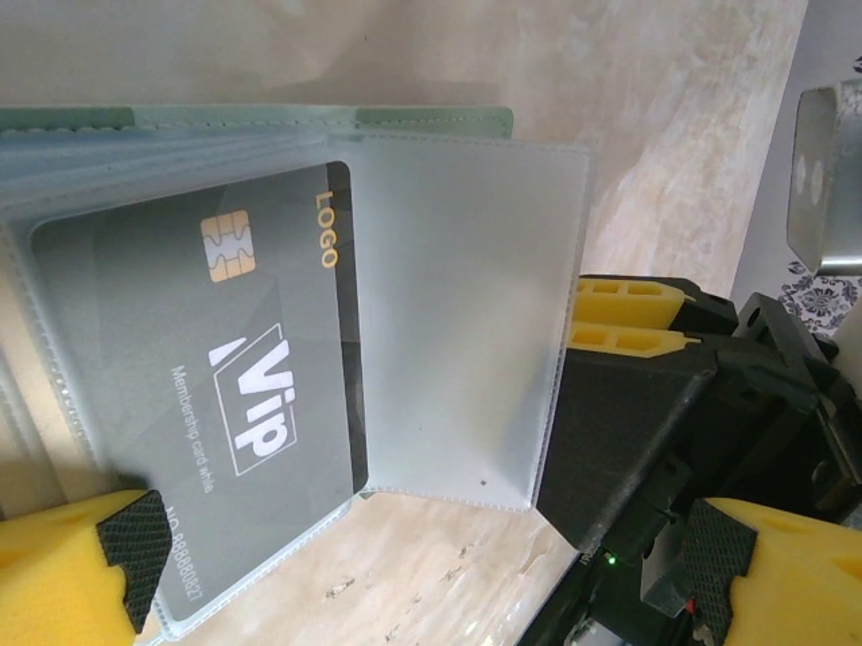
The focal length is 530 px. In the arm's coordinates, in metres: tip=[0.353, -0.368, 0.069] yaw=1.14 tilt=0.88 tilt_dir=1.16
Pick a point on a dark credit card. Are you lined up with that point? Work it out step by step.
Dark credit card: pixel (230, 378)
Where the gripper would land, going straight down: (290, 434)
Error right in the picture ≈ -0.011 m
Error up in the picture ≈ 0.019 m
Picture right, in the arm's axes = (cos(yaw), sin(yaw)) = (cos(1.14), sin(1.14)) = (0.418, 0.909)
Picture up, in the arm's axes = (-sin(yaw), cos(yaw)) = (-0.909, 0.418)
Move = error right × picture right + error up × picture up = -0.011 × (0.418, 0.909) + 0.019 × (-0.909, 0.418) = (-0.022, -0.002) m
Goal = tip + move = (0.353, -0.368) + (-0.022, -0.002) = (0.331, -0.370) m
Distance to move = √((-0.022)² + (-0.002)²) = 0.022 m
Lined up (within 0.02 m)? 0.022 ≥ 0.02, so no
